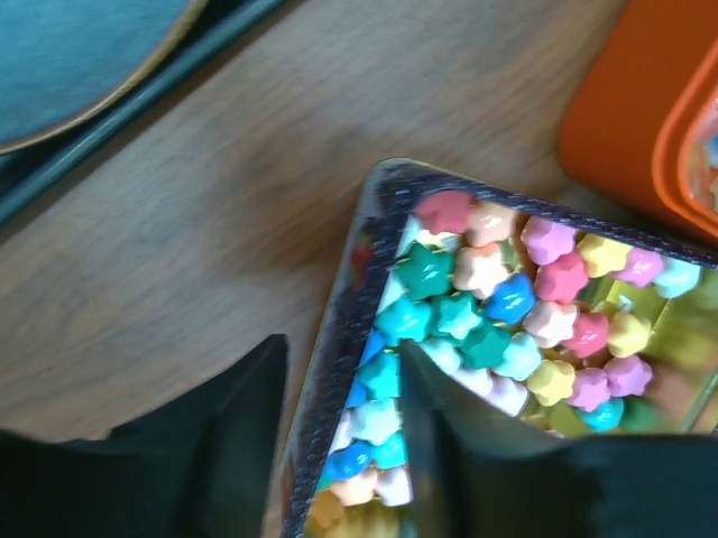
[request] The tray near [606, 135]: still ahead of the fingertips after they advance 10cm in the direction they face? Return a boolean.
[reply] false
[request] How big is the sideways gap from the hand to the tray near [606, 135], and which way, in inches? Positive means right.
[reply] 3.8
